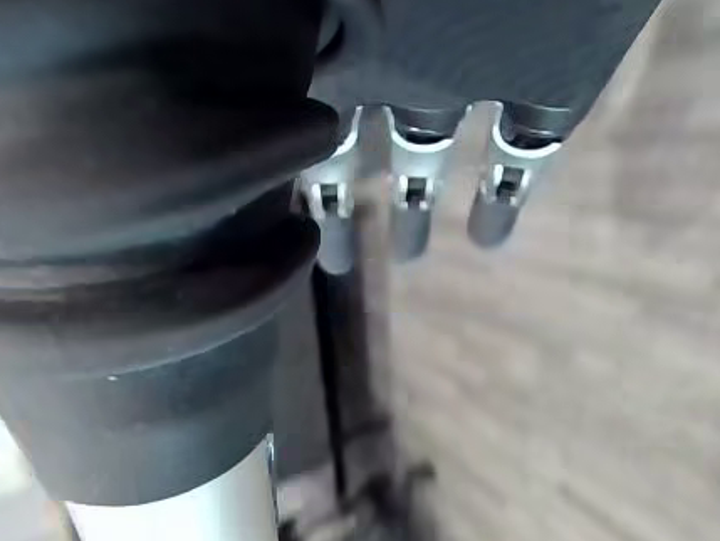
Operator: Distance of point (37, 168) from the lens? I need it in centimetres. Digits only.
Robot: 4.5
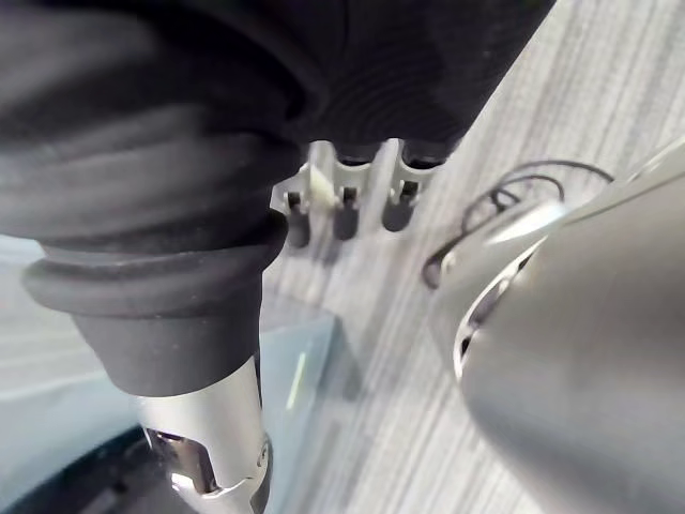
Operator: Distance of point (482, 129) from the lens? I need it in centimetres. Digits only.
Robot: 53.1
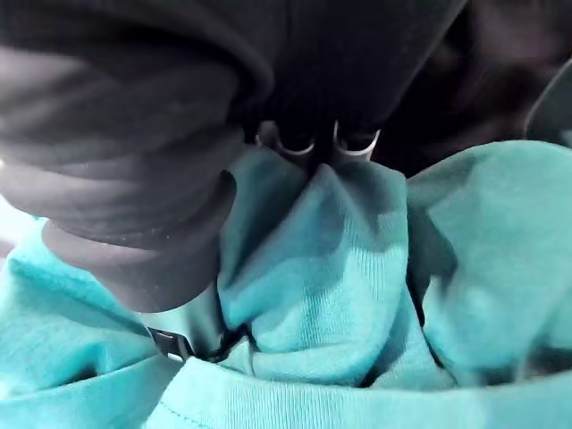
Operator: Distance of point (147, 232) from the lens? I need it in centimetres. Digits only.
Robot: 6.2
